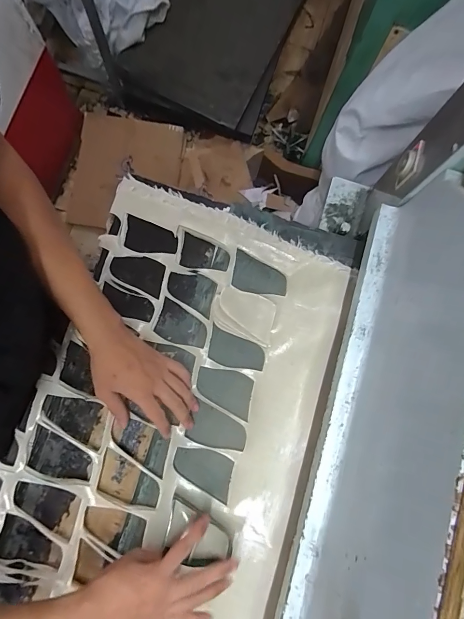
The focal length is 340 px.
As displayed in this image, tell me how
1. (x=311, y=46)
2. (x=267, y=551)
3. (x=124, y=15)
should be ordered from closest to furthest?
(x=267, y=551) → (x=124, y=15) → (x=311, y=46)

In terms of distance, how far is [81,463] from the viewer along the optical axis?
0.492 m

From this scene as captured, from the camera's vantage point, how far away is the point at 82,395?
48.0 centimetres

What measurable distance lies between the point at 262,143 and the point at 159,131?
1.727 feet

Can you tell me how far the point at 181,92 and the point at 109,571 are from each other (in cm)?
185.8

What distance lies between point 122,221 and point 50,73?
1.367 meters

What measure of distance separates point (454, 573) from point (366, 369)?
0.412 meters

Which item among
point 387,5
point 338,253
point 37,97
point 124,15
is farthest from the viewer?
point 124,15

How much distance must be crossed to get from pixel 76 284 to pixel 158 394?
17.7 cm

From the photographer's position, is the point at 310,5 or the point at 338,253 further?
the point at 310,5

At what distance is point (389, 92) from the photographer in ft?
2.922

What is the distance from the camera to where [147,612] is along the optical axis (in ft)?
1.255

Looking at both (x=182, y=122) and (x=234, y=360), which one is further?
(x=182, y=122)

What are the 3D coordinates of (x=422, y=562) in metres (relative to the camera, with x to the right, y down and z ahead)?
(0.262, 0.349, 0.456)

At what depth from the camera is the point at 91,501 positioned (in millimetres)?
466

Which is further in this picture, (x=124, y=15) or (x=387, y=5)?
(x=124, y=15)

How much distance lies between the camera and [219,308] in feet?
1.694

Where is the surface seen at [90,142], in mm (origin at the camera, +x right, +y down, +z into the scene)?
(-718, -847, 1800)

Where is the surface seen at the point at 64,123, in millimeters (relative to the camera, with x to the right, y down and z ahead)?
(-759, -844, 1619)

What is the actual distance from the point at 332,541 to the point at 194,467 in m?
0.252

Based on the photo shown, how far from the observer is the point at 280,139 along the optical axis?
5.827ft

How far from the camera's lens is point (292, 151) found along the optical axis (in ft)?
5.669

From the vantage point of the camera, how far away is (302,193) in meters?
1.593
